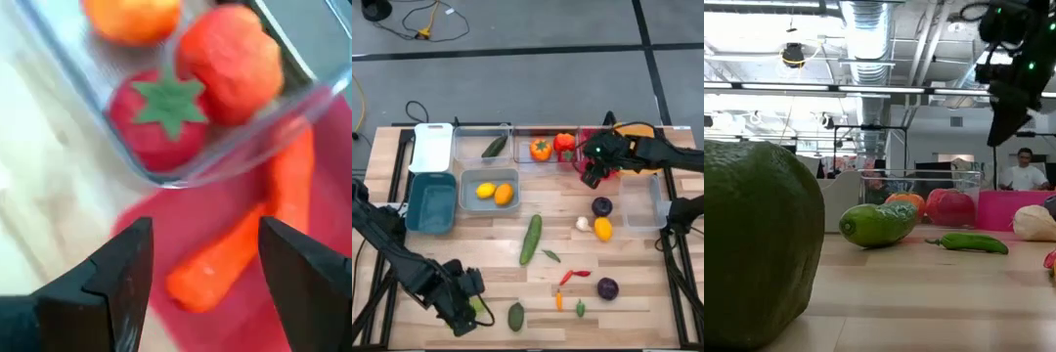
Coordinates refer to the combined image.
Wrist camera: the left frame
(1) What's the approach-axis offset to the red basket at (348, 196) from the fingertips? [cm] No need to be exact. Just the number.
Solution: 14
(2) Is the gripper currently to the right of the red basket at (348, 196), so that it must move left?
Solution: no
